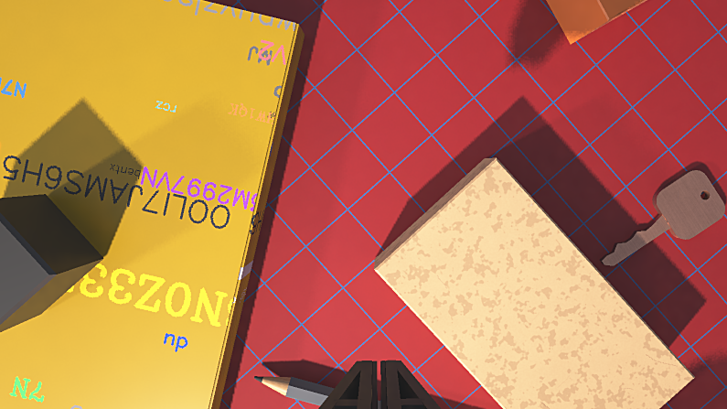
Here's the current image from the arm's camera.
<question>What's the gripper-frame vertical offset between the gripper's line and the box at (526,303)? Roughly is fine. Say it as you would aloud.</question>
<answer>up: one millimetre</answer>
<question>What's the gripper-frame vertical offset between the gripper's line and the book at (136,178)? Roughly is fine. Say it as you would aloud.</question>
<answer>up: forty-nine millimetres</answer>
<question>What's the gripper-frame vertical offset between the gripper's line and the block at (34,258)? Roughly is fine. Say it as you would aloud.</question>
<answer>up: twenty-five millimetres</answer>
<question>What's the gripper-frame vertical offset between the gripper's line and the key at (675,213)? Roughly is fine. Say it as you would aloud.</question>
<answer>up: thirty-three millimetres</answer>
